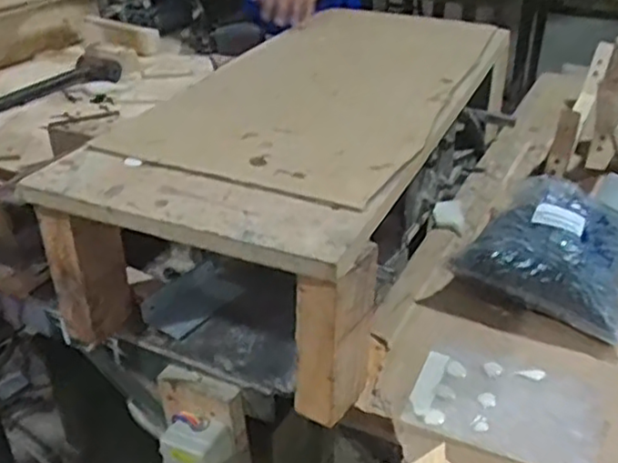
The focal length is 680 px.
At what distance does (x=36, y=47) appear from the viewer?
5.234 feet

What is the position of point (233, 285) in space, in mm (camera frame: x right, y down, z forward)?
(-94, 67, 854)

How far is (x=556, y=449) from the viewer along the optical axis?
25.26 inches

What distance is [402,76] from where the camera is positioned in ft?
3.177

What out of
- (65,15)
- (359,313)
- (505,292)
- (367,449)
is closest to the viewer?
(359,313)

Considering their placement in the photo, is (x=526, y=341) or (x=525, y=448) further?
(x=526, y=341)

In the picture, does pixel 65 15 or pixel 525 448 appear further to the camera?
pixel 65 15

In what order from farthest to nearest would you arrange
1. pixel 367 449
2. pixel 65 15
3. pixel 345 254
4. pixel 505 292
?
pixel 65 15 → pixel 505 292 → pixel 367 449 → pixel 345 254

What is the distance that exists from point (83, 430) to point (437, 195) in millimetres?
847

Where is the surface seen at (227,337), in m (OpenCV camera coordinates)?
(-0.094, 0.122, 0.790)

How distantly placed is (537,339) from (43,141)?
0.804m

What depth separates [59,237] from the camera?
710 millimetres

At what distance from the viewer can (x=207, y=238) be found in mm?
612

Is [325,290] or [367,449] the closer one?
[325,290]

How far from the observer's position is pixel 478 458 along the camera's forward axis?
2.129ft

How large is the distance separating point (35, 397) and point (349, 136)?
142.9 centimetres

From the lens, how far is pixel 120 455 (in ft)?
4.428

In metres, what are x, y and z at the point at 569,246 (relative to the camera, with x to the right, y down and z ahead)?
(0.308, 0.017, 0.799)

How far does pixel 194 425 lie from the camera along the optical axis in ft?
2.439

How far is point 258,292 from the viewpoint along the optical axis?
84.0 cm

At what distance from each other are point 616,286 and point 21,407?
1584 millimetres

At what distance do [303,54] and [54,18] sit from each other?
880 mm

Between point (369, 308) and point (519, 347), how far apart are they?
8.63 inches
